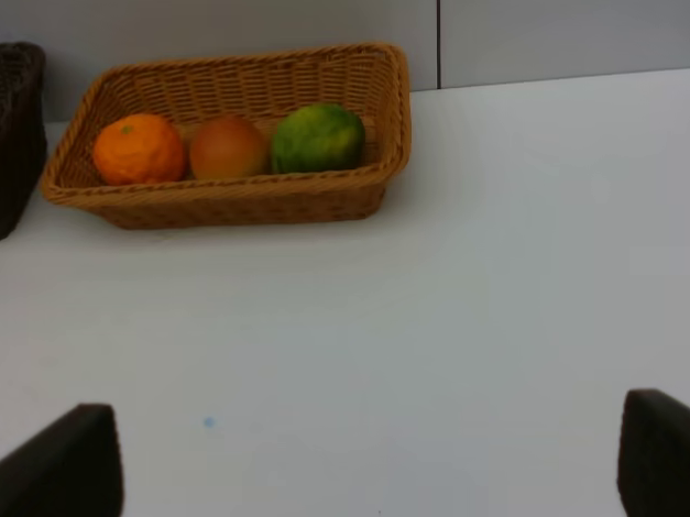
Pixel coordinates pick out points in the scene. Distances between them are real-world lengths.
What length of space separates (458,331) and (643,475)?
0.35 metres

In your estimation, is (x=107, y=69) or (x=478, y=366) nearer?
(x=478, y=366)

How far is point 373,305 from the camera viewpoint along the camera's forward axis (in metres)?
0.48

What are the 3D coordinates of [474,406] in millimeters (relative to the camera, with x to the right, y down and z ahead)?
(81, 92, 414)

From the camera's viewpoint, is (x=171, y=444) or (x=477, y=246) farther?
(x=477, y=246)

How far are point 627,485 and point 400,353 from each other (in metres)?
0.34

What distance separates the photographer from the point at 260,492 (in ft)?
1.29

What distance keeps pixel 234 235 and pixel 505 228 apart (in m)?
0.22

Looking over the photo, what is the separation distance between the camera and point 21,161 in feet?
1.92

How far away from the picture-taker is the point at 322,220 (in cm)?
54.7

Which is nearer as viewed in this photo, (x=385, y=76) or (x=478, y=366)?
(x=478, y=366)

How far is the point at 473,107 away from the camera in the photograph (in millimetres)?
633

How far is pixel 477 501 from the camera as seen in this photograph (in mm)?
374

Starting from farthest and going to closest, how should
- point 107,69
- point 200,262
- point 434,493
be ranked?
point 107,69
point 200,262
point 434,493

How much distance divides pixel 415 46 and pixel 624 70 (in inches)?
7.85

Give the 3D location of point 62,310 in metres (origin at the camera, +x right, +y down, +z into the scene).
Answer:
(-0.220, 0.041, 0.520)

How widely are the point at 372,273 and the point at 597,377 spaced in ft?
0.57

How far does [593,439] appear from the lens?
1.280ft

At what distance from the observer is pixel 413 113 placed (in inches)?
25.15

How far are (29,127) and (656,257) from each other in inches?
20.58

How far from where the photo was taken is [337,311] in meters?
0.48

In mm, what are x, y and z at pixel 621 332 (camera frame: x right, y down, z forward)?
(181, 49, 438)

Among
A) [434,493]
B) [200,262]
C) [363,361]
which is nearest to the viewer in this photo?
[434,493]
